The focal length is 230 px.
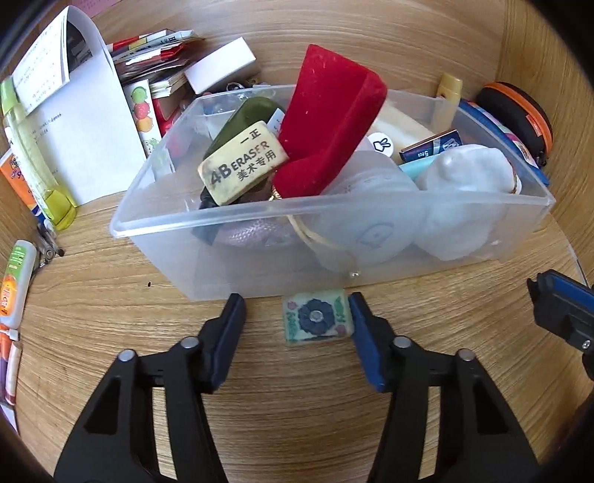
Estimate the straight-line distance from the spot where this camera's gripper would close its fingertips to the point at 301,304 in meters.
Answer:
0.017

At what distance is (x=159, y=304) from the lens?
125 millimetres

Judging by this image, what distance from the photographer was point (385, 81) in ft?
0.851

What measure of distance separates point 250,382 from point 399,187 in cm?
11.7

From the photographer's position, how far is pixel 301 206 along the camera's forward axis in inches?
2.70

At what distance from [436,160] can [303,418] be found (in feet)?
0.440

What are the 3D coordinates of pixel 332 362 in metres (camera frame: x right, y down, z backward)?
(0.018, 0.064, -0.106)

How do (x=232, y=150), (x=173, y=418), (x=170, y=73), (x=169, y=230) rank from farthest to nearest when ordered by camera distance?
(x=170, y=73) > (x=232, y=150) > (x=169, y=230) > (x=173, y=418)

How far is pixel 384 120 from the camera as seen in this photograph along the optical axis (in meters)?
0.146

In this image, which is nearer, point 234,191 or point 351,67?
point 351,67

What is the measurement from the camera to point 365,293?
0.427 feet

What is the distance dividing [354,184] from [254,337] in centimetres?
9.3

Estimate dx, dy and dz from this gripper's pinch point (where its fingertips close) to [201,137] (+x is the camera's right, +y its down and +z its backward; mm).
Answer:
(-81, -122, -37)

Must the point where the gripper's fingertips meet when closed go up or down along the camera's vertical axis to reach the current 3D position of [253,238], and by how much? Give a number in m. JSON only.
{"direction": "up", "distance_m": 0.035}

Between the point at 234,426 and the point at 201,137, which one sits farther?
the point at 201,137

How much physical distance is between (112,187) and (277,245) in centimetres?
23.9

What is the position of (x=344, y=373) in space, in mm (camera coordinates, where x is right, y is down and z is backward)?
(25, 69, -102)

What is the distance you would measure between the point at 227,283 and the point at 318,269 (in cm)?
4.6

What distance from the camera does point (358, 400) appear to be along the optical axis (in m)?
0.092

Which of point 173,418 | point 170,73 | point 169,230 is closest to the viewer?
point 173,418

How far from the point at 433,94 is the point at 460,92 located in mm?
60

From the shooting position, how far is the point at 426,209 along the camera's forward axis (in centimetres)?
7.3

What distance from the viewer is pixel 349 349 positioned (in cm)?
11.0

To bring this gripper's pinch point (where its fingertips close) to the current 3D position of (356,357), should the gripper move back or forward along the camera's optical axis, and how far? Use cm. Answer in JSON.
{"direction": "back", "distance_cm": 2.3}

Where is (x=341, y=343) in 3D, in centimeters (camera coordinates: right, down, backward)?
(2.4, 5.5, -11.2)

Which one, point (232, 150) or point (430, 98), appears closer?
point (232, 150)

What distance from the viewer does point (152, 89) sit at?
145mm
